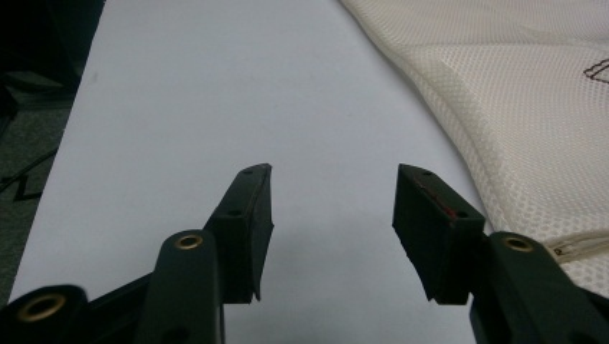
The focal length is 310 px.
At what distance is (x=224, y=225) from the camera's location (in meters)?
0.072

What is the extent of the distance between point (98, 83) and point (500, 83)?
29.4 centimetres

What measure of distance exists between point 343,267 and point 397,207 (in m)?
0.056

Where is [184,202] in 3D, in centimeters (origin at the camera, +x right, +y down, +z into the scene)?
(-6.3, 1.6, 16.2)

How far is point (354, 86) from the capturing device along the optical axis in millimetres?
242

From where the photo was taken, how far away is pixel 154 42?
25.7cm

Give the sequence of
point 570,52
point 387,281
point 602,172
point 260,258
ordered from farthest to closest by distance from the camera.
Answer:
point 570,52, point 602,172, point 387,281, point 260,258

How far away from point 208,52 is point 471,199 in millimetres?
222

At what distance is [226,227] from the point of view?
7.2 centimetres

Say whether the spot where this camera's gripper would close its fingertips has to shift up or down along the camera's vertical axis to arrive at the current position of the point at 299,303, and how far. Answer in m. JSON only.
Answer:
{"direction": "down", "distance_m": 0.050}

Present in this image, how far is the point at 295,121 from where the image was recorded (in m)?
0.211

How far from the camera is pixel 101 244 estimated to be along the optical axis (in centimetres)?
14.4

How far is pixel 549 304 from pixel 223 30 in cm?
29.4

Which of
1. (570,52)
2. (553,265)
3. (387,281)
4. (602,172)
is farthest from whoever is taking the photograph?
(570,52)

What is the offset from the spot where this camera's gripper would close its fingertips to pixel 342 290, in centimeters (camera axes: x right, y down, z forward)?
(0.8, 4.6, 2.8)

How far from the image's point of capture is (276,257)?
0.148 metres

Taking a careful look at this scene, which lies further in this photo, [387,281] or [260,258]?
[387,281]

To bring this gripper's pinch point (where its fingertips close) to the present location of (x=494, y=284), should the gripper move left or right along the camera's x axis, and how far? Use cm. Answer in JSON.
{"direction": "right", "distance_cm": 2.9}

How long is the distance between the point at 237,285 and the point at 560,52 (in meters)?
0.333

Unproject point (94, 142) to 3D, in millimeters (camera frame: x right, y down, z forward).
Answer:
(-124, -17, 182)

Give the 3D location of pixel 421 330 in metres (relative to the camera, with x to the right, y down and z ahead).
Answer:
(0.050, 0.068, 0.133)

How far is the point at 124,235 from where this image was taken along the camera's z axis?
0.147 m

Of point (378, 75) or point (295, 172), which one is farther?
point (378, 75)

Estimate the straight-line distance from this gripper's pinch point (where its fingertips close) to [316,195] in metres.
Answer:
0.060

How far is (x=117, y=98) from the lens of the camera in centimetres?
20.9

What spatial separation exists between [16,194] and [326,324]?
117.4 centimetres

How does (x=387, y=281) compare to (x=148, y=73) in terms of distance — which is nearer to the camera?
(x=387, y=281)
